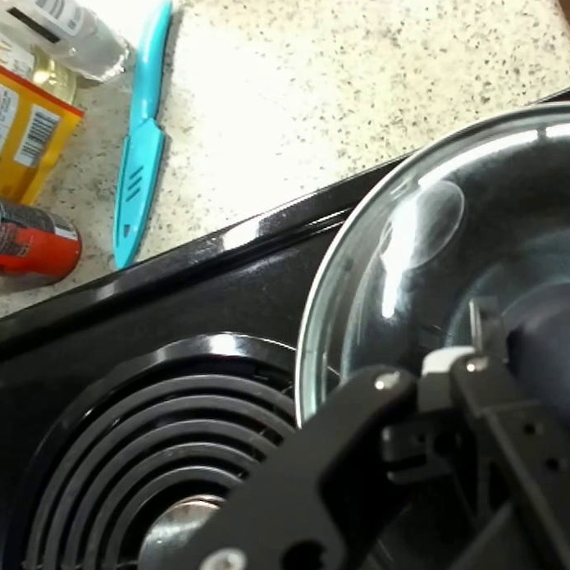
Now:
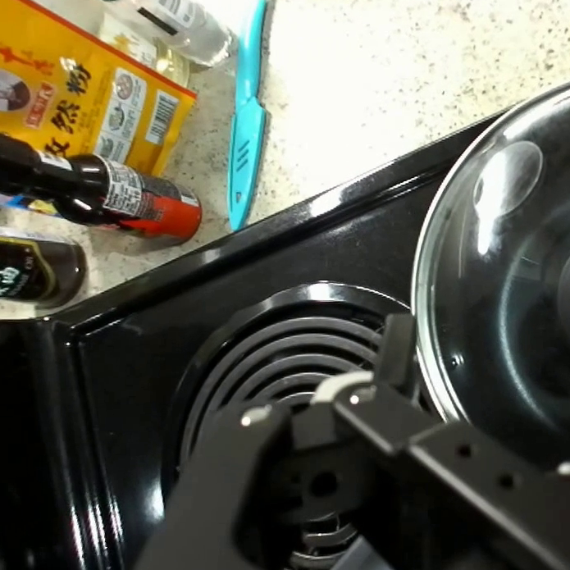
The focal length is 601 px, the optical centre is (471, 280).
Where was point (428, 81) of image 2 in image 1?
[353, 109]
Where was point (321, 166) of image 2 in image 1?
[229, 197]
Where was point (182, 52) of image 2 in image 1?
[67, 64]
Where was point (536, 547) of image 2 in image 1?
on the gripper
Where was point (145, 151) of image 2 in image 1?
[14, 174]
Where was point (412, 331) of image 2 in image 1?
moved
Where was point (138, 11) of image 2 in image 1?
[9, 11]
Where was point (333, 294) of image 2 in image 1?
[234, 347]
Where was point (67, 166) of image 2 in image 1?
out of view
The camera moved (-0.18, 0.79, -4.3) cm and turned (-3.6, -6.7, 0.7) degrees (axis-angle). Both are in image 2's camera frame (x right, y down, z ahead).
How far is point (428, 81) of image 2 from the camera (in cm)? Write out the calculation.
Same point in image 1: (353, 109)
Lens distortion: small
With the camera's turn undone = (353, 109) rotated by (3.6, 6.7, -0.7) degrees = (421, 72)
Disparity in y = 72 - 81 = -9 px, too small to triangulate
Depth: about 44.8 cm
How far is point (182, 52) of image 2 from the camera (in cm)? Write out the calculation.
Same point in image 1: (67, 64)
Lens distortion: small
With the camera's turn undone = (67, 64) rotated by (3.6, 6.7, -0.7) degrees = (151, 41)
Disparity in x = 151 - 182 = -31 px
Pixels from centre = 151 - 471 = -320 px
Depth = (focal length * move right - pixels from centre * move ahead) / disparity = (601 * (-0.18) - (-320) * (-4.3)) / (-31) = (-108.18 - 1376) / (-31) = -1484.18 / (-31) = 47.9 cm
